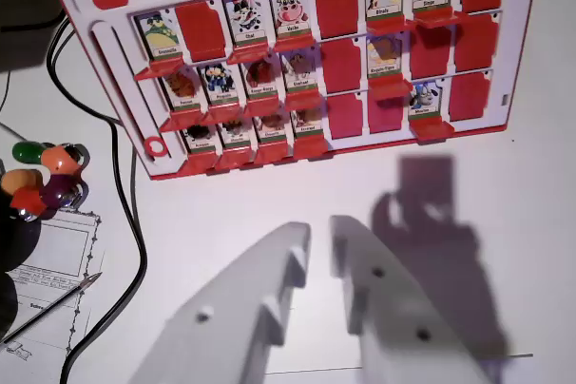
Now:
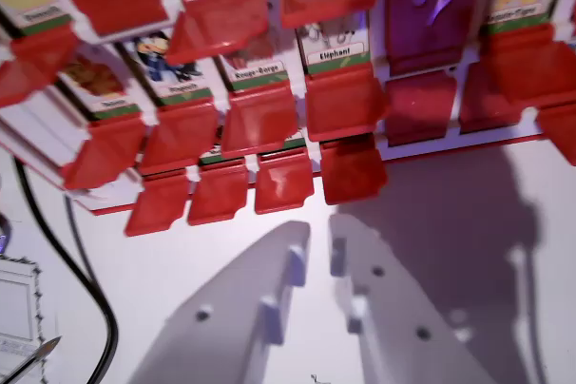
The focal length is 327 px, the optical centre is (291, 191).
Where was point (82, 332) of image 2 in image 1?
[119, 268]
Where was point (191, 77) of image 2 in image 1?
[229, 90]
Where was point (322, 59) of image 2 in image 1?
[295, 85]
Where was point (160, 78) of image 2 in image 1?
[213, 89]
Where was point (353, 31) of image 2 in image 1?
[309, 72]
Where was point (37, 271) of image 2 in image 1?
[98, 221]
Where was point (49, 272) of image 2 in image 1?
[107, 222]
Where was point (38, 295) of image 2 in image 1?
[94, 239]
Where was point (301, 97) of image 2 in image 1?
[283, 102]
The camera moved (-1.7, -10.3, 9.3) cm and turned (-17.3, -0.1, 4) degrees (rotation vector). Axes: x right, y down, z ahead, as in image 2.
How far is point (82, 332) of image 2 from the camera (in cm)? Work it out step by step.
In image 1: (119, 268)
Lens distortion: small
Without the rotation = (119, 268) rotated by (17.3, 0.1, -4) degrees = (127, 179)
Disparity in y = 179 - 332 = -153 px
Pixels from centre = 179 - 191 = -12 px
Depth = (focal length * move down - pixels from centre * move ahead) / disparity = (327 * (-10.3) - (-12) * 9.3) / (-153) = (-3368.1 - (-111.6)) / (-153) = -3256.5 / (-153) = 21.3 cm
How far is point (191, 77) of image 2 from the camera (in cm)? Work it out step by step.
In image 1: (229, 90)
Lens distortion: small
Without the rotation = (229, 90) rotated by (17.3, 0.1, -4) degrees = (208, -28)
Disparity in y = -28 - 77 = -105 px
Pixels from centre = -28 - 191 = -219 px
Depth = (focal length * move down - pixels from centre * move ahead) / disparity = (327 * (-10.3) - (-219) * 9.3) / (-105) = (-3368.1 - (-2036.7)) / (-105) = -1331.4 / (-105) = 12.7 cm
